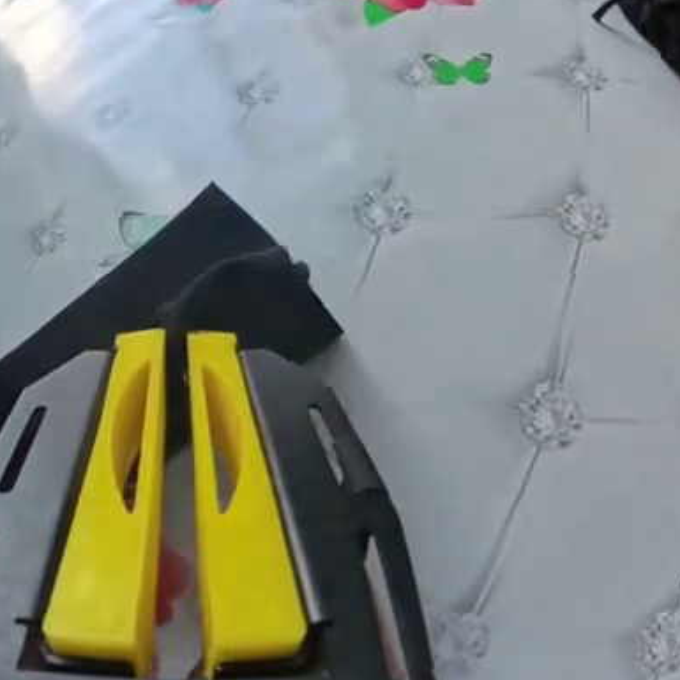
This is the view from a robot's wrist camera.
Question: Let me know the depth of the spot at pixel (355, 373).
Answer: It's 306 mm away.

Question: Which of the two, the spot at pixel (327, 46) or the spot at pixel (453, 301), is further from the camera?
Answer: The spot at pixel (327, 46), I'd say.

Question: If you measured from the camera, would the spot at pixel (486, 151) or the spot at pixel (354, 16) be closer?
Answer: It's the spot at pixel (486, 151).

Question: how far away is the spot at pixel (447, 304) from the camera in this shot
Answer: 317 mm, roughly.

